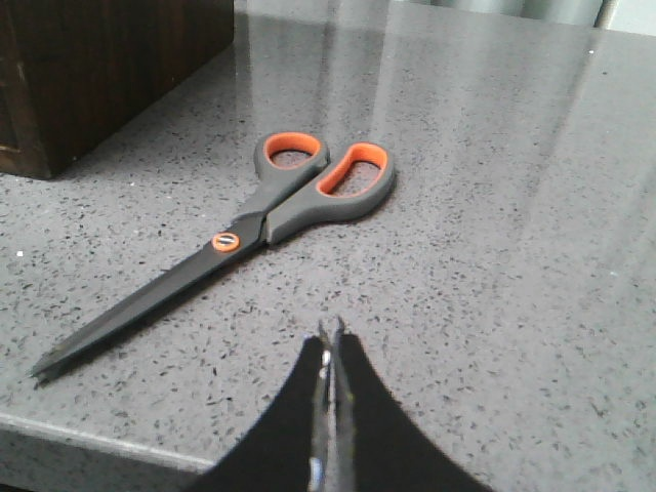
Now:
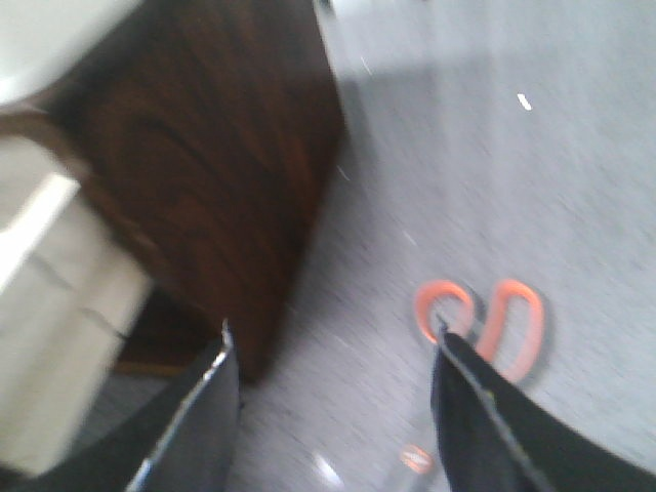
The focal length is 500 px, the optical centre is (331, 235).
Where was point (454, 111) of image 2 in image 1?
[339, 50]
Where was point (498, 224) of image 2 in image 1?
[360, 116]
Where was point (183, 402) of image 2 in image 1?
on the gripper
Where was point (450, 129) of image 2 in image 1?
[332, 59]
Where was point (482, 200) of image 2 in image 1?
[349, 101]
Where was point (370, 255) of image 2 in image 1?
[225, 114]
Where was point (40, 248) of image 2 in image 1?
out of view
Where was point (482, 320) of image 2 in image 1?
[326, 166]
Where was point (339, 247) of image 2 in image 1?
[193, 104]
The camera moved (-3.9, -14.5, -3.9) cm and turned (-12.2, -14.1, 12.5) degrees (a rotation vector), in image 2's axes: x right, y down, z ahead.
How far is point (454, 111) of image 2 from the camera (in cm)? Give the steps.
Match in image 1: (339, 50)
Lens distortion: small
Corrected for the turn = (339, 50) rotated by (12.2, 14.1, -12.5) degrees = (413, -102)
Shift in y = -102 - 111 = -213 px
Pixels from centre = -102 - 235 = -337 px
Depth = (focal length * move down - pixels from centre * move ahead) / shift = (500 * (-14.5) - (-337) * (-3.9)) / (-213) = (-7250 - 1314.3) / (-213) = -8564.3 / (-213) = 40.2 cm
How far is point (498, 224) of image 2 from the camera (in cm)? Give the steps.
Match in image 1: (360, 116)
Lens distortion: small
Corrected for the turn = (360, 116) rotated by (12.2, 14.1, -12.5) degrees = (452, -30)
Shift in y = -30 - 224 = -254 px
Pixels from centre = -30 - 235 = -265 px
Depth = (focal length * move down - pixels from centre * move ahead) / shift = (500 * (-14.5) - (-265) * (-3.9)) / (-254) = (-7250 - 1033.5) / (-254) = -8283.5 / (-254) = 32.6 cm
